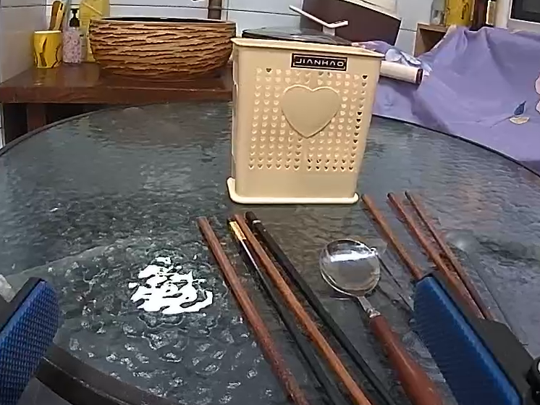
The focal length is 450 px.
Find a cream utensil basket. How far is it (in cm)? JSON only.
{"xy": [304, 98], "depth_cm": 40.6}
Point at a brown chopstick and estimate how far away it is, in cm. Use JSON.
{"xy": [231, 278], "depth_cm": 30.4}
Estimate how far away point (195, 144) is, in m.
0.62
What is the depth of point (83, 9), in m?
1.24
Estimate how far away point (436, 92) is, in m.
0.97
